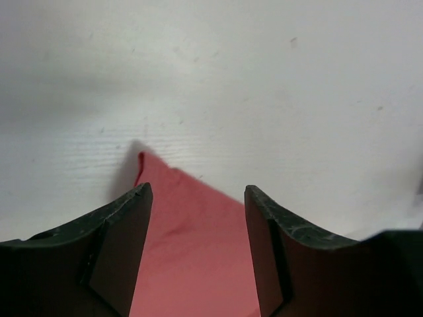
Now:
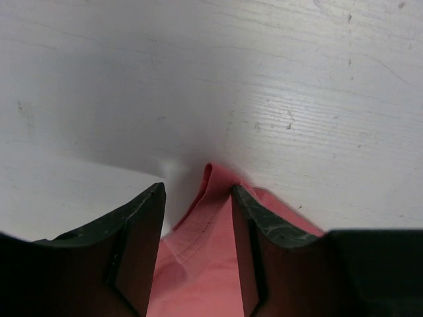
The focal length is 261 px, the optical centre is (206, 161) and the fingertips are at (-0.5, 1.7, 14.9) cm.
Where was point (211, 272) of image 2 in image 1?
[153, 251]
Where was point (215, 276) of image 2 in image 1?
[158, 252]
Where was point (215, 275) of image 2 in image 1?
[157, 251]
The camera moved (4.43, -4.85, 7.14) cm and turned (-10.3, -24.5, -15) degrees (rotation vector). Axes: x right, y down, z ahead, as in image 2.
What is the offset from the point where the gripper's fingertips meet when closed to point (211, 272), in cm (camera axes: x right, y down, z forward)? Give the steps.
In image 1: (153, 251)
Lens distortion: small
Without the rotation = (153, 251) rotated by (10.3, 24.5, 15) degrees = (251, 199)
Parallax in y = 199 − 272 = -73 px
Pixels from centre = 199 − 161 = 38 px
Depth = (focal length × move down − pixels from centre × move ahead) ÷ parallax = (261 × (-4.85) − 38 × 7.14) ÷ (-73) = (-1265.85 − 271.32) ÷ (-73) = -1537.17 ÷ (-73) = 21.1 cm
Right of the camera = (x − centre x) × depth ÷ focal length = (211 − 206) × 21.1 ÷ 261 = 0.4 cm
Down from the camera = (y − centre y) × depth ÷ focal length = (272 − 161) × 21.1 ÷ 261 = 9.0 cm
From the fingertips = (right, down, depth) − fingertips = (0.4, 9.0, 21.1) − (-0.5, 1.7, 14.9) = (0.9, 7.3, 6.2) cm
Is that point where the fingertips would close? no
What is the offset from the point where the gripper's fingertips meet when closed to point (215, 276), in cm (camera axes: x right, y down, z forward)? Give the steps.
In image 1: (158, 252)
Lens distortion: small
Without the rotation = (158, 252) rotated by (10.3, 24.5, 15) degrees = (255, 201)
Parallax in y = 201 − 276 = -75 px
Pixels from centre = 201 − 161 = 40 px
Depth = (focal length × move down − pixels from centre × move ahead) ÷ parallax = (261 × (-4.85) − 40 × 7.14) ÷ (-75) = (-1265.85 − 285.6) ÷ (-75) = -1551.45 ÷ (-75) = 20.7 cm
Right of the camera ≈ 0.8 cm
Down from the camera ≈ 9.3 cm
From the fingertips = (right, down, depth) − fingertips = (0.8, 9.3, 20.7) − (-0.5, 1.7, 14.9) = (1.3, 7.6, 5.8) cm
Is that point where the fingertips would close? no
